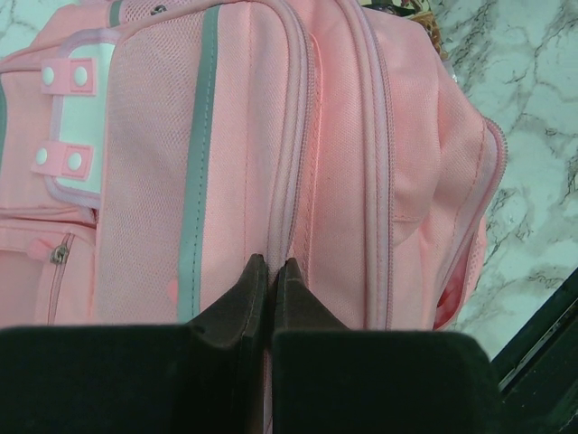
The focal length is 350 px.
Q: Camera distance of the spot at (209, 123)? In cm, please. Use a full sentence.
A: The distance between the lens and the spot at (209, 123) is 15.8 cm.
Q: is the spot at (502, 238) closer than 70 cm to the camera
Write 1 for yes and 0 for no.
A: 1
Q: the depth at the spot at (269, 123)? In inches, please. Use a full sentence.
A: The spot at (269, 123) lies at roughly 5.8 in from the camera.
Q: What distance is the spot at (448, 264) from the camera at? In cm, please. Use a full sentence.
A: Relative to the camera, the spot at (448, 264) sits at a depth of 18.8 cm.
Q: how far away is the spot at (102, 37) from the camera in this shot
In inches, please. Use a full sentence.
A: The spot at (102, 37) sits 8.1 in from the camera.
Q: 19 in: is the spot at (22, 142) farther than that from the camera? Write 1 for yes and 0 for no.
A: 0
